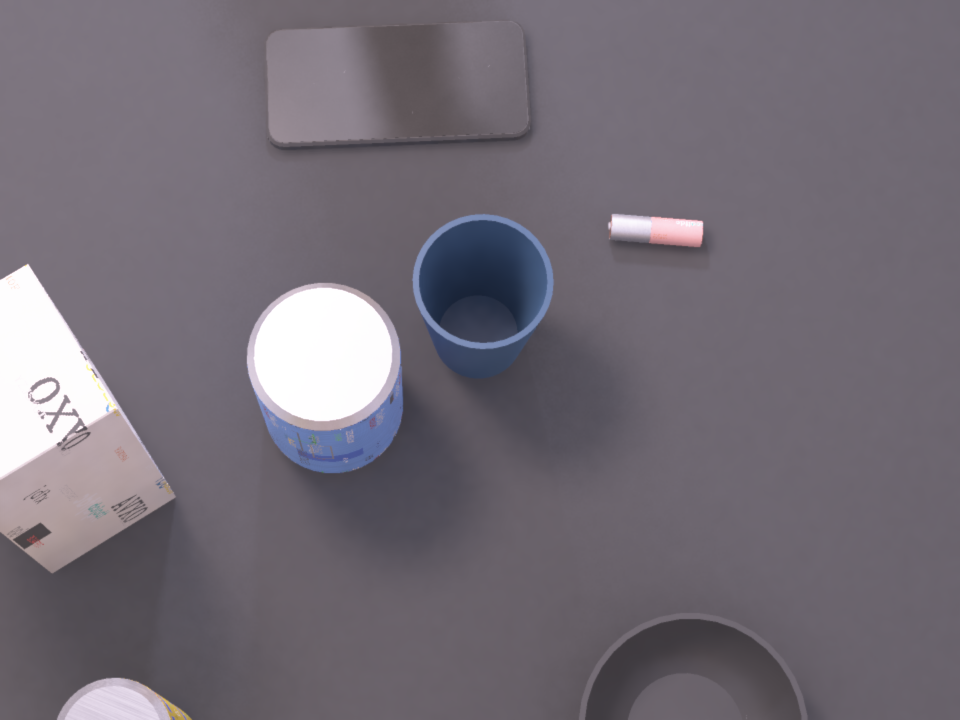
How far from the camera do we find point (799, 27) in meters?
1.103

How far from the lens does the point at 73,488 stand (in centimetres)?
89.7

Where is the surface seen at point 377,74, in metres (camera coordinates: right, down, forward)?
(-0.057, -0.159, 1.080)

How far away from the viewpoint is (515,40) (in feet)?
3.569

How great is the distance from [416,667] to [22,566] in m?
0.213

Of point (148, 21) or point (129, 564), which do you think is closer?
point (129, 564)

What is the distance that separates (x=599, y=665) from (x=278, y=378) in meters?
0.217

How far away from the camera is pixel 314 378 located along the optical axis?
93.0cm

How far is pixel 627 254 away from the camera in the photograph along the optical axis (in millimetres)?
1066

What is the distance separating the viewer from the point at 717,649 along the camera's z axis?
996 mm

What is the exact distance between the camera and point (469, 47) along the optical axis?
1.086 m

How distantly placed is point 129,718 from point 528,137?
0.402 m

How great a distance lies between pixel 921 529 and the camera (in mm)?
1031

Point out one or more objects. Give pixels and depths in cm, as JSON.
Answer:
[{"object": "can", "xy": [327, 376], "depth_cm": 93.0}, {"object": "cup", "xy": [482, 292], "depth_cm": 104.9}]

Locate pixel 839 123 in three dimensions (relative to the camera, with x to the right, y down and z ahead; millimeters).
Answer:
(202, -133, 1089)

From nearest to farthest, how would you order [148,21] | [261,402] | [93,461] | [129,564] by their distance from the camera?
[93,461], [261,402], [129,564], [148,21]

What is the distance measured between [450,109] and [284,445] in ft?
0.709

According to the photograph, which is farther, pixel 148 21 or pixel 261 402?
pixel 148 21
